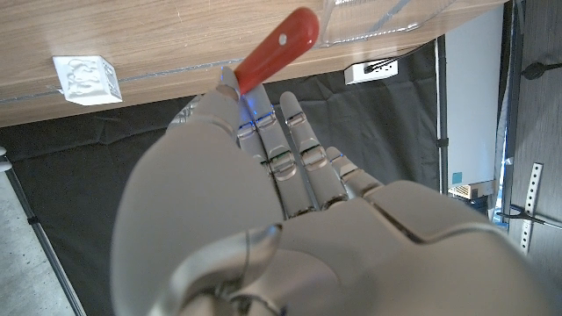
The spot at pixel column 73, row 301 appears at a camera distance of 84.5 centimetres.
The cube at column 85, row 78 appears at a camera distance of 27.9 centimetres.
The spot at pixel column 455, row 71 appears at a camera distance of 127.8 centimetres.
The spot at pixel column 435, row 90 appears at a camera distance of 64.5 centimetres.
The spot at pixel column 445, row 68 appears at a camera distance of 62.9 centimetres.
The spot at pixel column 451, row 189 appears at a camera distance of 154.4 centimetres.
